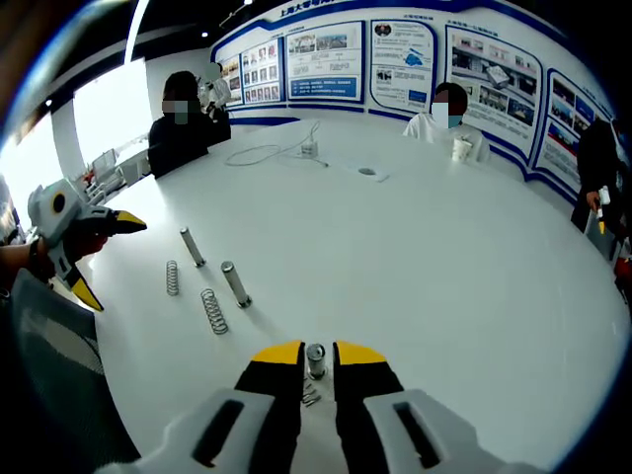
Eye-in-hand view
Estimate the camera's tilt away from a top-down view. 50 degrees.
